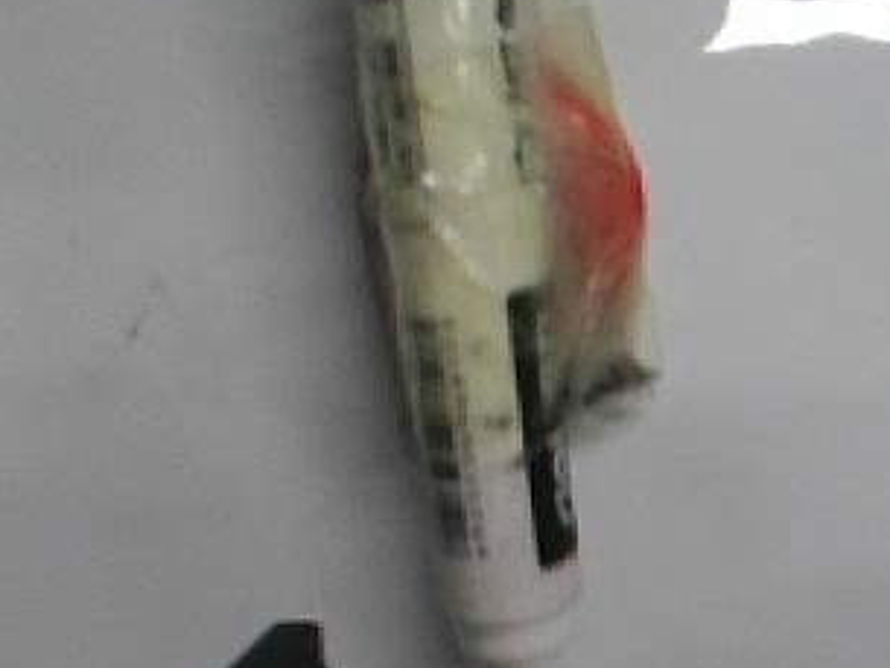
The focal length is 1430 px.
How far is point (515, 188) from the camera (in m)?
0.14
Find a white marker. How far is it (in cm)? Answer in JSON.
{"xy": [453, 167], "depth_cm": 13.4}
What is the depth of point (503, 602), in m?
0.14
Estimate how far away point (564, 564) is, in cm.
14.5
